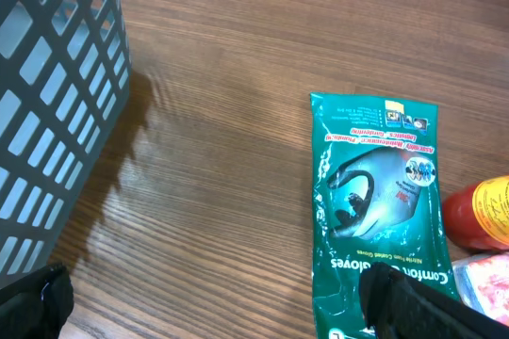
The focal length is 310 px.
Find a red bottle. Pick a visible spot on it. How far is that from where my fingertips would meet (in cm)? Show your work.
Where the fingertips would meet: at (217, 278), depth ≈ 9.5 cm
Red bottle: at (482, 208), depth ≈ 26.2 cm
Ahead = object depth - fingertip depth = 26.2 - 9.5 = 16.7 cm
Right of the fingertips ≈ 22.7 cm
Down from the fingertips ≈ -0.1 cm
Straight-line distance = sqrt(ahead^2 + right^2 + down^2) = sqrt(16.7^2 + 22.7^2 + (-0.1)^2) = 28.2 cm
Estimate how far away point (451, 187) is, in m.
0.323
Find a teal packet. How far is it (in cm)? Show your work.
Position in the image: (377, 213)
Edge pixels: (314, 216), (440, 212)
Apparent span = sqrt((440 - 314)^2 + (216 - 212)^2) = 126 px
Physical span ≈ 12.4 cm
Distance from the camera = focal length * physical span / apparent span = 310 * 12.4 / 126 = 30.5 cm
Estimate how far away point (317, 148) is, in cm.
32.1
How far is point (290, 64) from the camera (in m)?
0.371
